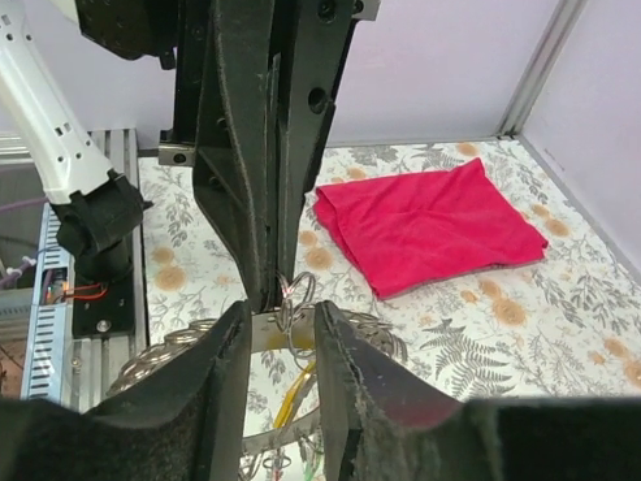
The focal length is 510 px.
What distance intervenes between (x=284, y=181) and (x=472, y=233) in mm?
621

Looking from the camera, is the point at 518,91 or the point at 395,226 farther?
the point at 518,91

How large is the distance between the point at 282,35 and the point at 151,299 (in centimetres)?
49.2

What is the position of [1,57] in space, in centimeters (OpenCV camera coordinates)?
(-28.4, -16.3, 43.4)

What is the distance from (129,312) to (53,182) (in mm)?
178

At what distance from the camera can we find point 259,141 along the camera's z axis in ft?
0.617

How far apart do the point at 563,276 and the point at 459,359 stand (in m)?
0.244

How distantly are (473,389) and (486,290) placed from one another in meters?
0.161

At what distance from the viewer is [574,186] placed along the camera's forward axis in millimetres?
922

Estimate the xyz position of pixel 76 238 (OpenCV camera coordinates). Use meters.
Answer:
(-0.260, -0.002, 0.523)

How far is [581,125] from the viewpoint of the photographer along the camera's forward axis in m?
0.895

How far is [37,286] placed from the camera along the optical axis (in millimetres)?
600

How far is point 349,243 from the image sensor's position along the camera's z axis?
0.712m

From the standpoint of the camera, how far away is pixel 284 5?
0.185 meters

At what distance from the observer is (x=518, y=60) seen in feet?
3.100

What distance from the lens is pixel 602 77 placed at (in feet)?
2.777

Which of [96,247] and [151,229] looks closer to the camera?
[96,247]

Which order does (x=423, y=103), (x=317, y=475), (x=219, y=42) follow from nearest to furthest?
1. (x=219, y=42)
2. (x=317, y=475)
3. (x=423, y=103)

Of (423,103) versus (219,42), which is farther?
(423,103)

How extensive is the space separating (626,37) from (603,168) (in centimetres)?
20.0

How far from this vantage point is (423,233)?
748mm

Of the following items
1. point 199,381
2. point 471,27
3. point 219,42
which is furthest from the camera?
point 471,27

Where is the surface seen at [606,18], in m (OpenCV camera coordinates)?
(0.449, -0.349, 0.828)
